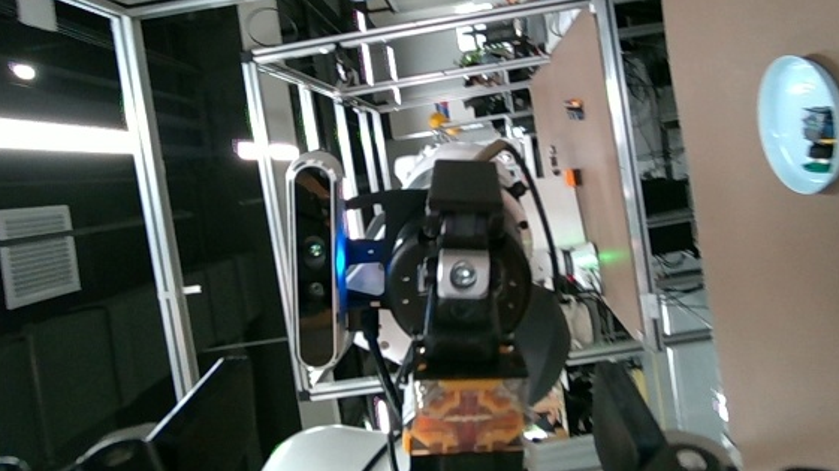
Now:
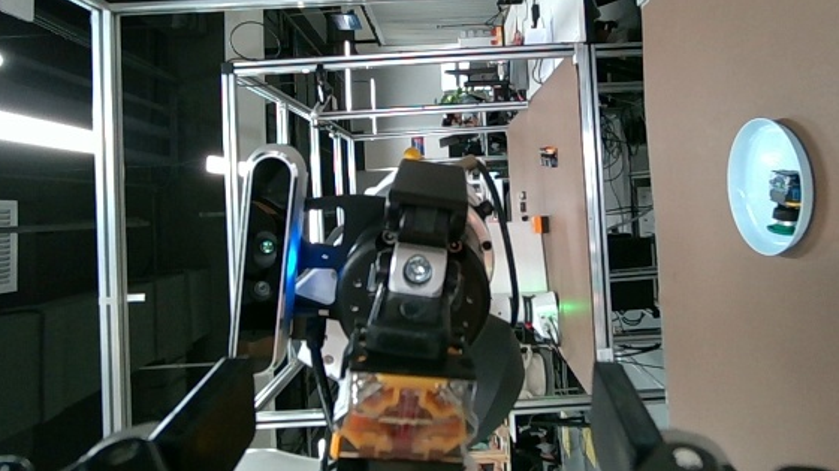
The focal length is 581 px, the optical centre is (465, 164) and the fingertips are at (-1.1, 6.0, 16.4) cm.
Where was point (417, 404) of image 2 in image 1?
[476, 402]
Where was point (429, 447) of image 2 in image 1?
[492, 440]
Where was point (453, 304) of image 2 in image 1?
[499, 297]
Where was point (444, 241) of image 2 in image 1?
[485, 243]
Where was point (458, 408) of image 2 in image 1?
[514, 403]
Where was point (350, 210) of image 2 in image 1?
[389, 205]
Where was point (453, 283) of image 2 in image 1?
[498, 281]
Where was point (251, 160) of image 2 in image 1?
[292, 169]
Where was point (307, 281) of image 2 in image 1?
[356, 275]
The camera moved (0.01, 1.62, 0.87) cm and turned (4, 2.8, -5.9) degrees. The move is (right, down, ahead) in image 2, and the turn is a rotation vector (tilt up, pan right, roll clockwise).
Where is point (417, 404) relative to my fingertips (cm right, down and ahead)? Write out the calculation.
Same point in image 1: (476, 402)
Lens distortion: small
With the camera's turn undone = (476, 402) rotated by (-4, -2.8, 5.9) degrees = (420, 450)
Disparity in y = 450 - 404 = 46 px
Pixels from centre = 450 - 164 = 286 px
Depth = (focal length * move down - pixels from centre * move ahead) / disparity = (581 * 1.62 - 286 * 0.87) / 46 = (941.22 - 248.82) / 46 = 692.4 / 46 = 15.1 cm
Right of the camera = (x - centre x) * depth / focal length = (417 - 465) * 15.1 / 581 = -1.2 cm
Down from the camera = (y - centre y) * depth / focal length = (404 - 164) * 15.1 / 581 = 6.2 cm
Offset = (right, down, depth) - fingertips = (-1.2, 6.2, 15.1) - (-1.1, 6.0, 16.4) = (-0.1, 0.2, -1.3) cm
Between the fingers? yes
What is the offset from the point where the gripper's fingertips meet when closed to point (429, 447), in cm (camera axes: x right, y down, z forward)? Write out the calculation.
Same point in image 1: (492, 440)
Lens distortion: small
With the camera's turn undone = (492, 440) rotated by (-4, -2.8, 5.9) degrees = (432, 491)
Disparity in y = 491 - 447 = 44 px
Pixels from centre = 491 - 164 = 327 px
Depth = (focal length * move down - pixels from centre * move ahead) / disparity = (581 * 1.62 - 327 * 0.87) / 44 = (941.22 - 284.49) / 44 = 656.73 / 44 = 14.9 cm
Right of the camera = (x - centre x) * depth / focal length = (429 - 465) * 14.9 / 581 = -0.9 cm
Down from the camera = (y - centre y) * depth / focal length = (447 - 164) * 14.9 / 581 = 7.3 cm
Offset = (right, down, depth) - fingertips = (-0.9, 7.3, 14.9) - (-1.1, 6.0, 16.4) = (0.2, 1.3, -1.5) cm
Between the fingers? maybe
